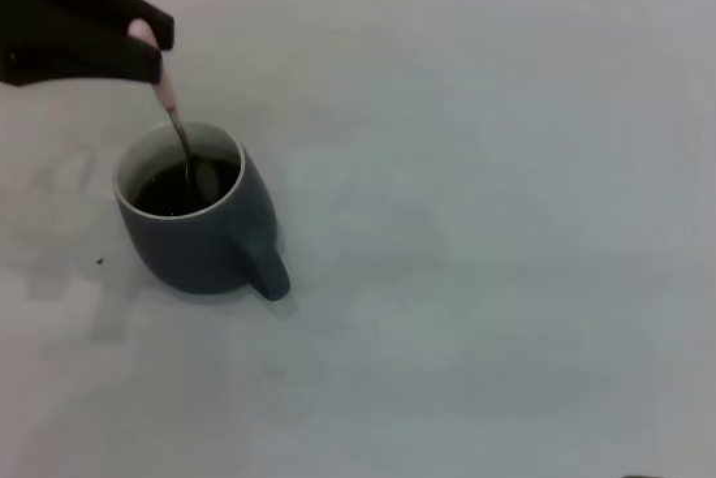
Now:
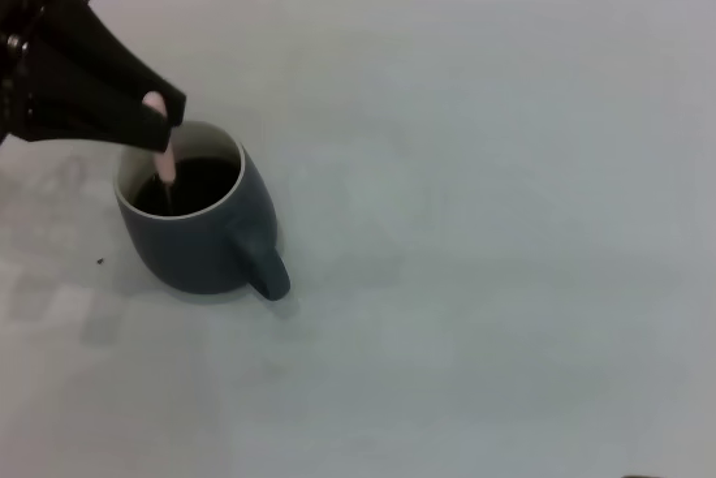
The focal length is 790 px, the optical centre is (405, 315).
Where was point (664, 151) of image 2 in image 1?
[664, 153]
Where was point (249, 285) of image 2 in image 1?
[249, 286]
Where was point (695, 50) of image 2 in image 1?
[696, 51]
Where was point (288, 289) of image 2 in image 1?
[288, 290]
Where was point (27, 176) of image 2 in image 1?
[28, 176]
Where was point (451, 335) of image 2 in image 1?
[451, 336]
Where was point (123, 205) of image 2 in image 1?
[122, 204]
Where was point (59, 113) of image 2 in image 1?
moved
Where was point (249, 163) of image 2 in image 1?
[249, 163]
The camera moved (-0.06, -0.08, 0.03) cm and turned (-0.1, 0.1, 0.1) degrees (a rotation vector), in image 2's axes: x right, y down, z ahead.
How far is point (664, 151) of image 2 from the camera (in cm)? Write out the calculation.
In image 1: (664, 153)
Lens distortion: small
Without the rotation = (664, 153) rotated by (0.1, -0.1, -0.1) degrees = (662, 151)
Shift in x = 662 - 664 = -2 px, too small to triangulate
Depth by eye: about 61.6 cm
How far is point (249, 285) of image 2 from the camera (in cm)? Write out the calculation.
In image 1: (249, 286)
Lens distortion: small
Without the rotation = (249, 286) rotated by (0.1, -0.1, -0.1) degrees = (248, 285)
Shift in x = 248 - 249 = -1 px, too small to triangulate
Depth by eye: about 55.0 cm
